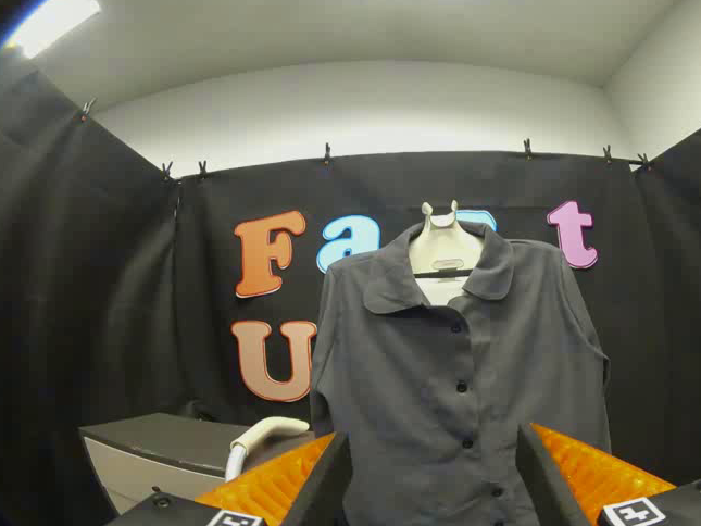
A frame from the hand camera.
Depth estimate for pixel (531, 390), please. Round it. roughly 16 in
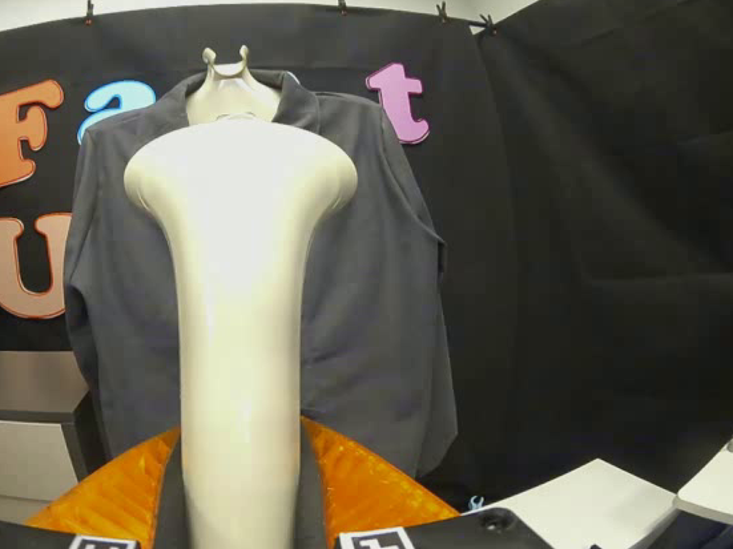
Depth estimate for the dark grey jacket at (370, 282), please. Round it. roughly 20 in
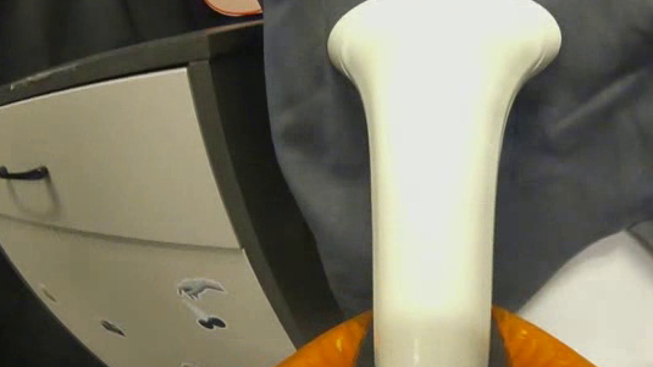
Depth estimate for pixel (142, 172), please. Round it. roughly 12 in
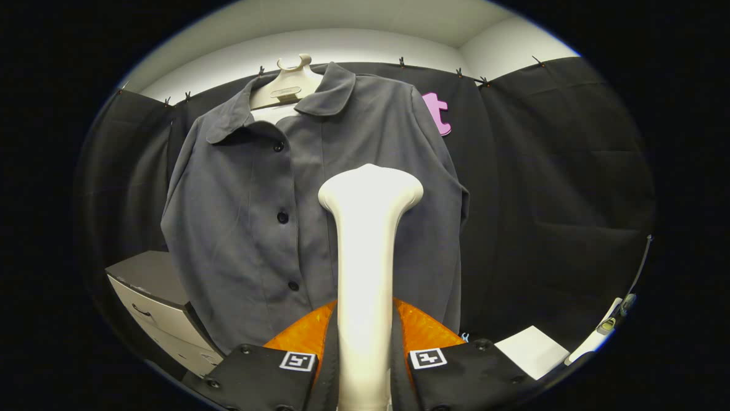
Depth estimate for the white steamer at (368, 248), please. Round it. roughly 5 in
